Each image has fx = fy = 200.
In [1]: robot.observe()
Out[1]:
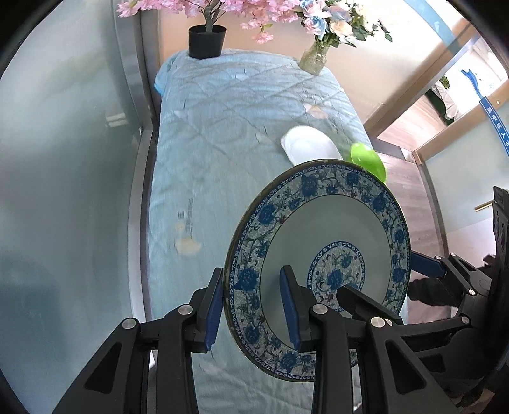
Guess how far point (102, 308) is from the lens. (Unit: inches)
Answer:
around 22 in
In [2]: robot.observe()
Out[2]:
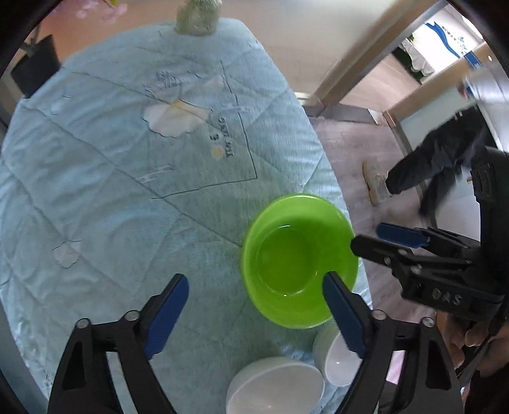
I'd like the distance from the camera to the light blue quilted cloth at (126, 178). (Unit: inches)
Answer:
around 7 in
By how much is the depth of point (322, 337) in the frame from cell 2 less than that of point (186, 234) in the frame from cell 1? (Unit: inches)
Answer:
5 in
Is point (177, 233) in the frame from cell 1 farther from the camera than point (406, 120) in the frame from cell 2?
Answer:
nope
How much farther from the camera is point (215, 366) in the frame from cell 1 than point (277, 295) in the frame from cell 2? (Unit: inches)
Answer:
3 in
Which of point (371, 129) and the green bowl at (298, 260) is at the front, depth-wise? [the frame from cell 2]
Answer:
the green bowl at (298, 260)
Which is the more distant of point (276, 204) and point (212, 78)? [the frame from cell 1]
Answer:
point (212, 78)
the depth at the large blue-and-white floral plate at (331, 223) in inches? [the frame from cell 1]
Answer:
around 5 in
